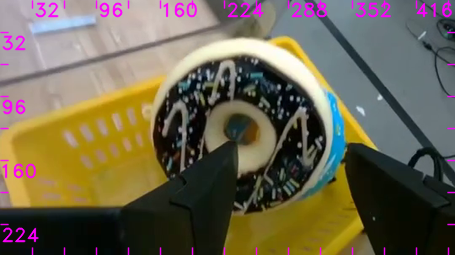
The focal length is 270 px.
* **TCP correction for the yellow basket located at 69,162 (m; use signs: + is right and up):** [-0.102, -0.015]
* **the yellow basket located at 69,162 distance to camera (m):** 0.127
